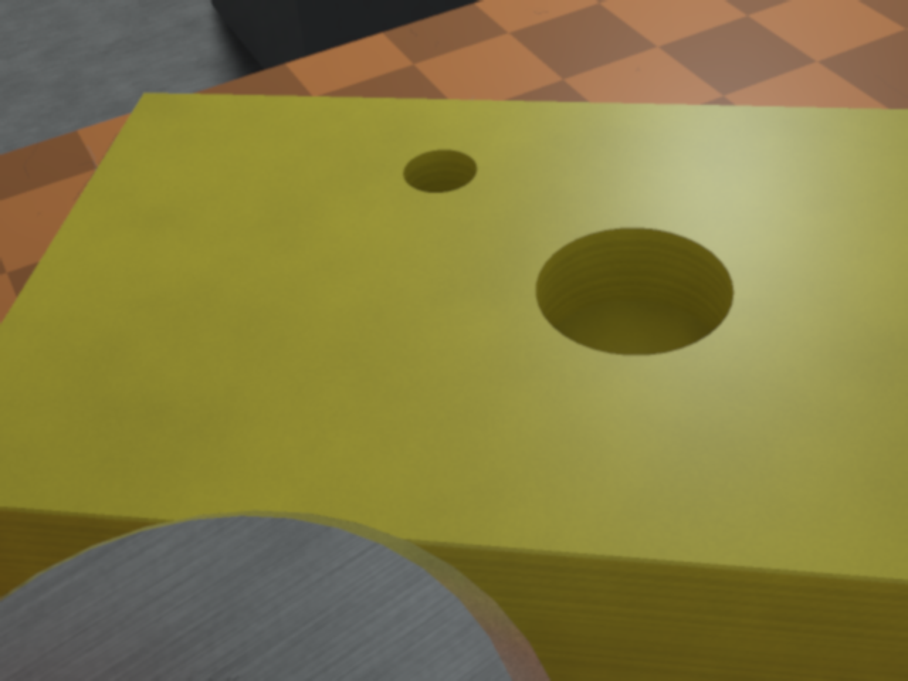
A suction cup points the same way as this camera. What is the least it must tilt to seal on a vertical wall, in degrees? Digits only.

43

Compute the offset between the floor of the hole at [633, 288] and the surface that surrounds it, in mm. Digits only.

19

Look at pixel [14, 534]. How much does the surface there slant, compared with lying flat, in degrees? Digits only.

90

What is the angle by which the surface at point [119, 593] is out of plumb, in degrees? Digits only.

90

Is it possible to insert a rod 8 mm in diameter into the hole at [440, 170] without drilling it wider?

Yes.

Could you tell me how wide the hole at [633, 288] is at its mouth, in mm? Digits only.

38

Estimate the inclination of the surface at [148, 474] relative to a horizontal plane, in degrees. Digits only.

0

